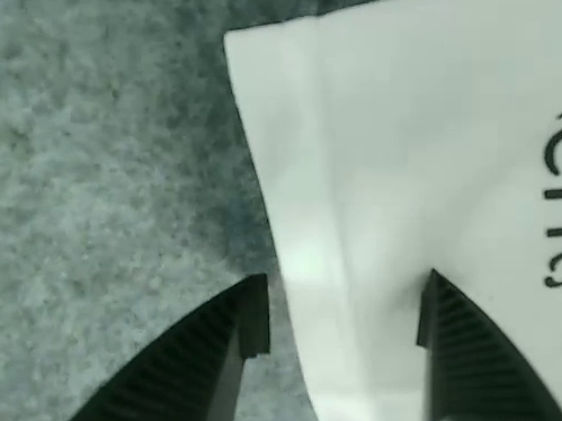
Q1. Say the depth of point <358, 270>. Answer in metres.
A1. It's 0.126 metres away.

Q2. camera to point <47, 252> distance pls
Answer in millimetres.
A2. 123 millimetres.

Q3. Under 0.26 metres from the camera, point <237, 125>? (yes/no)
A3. Yes

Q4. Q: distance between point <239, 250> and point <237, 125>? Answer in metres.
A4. ~0.031 metres

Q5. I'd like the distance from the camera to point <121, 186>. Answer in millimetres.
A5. That's 115 millimetres.

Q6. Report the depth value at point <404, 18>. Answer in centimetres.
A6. 9.9 centimetres from the camera.

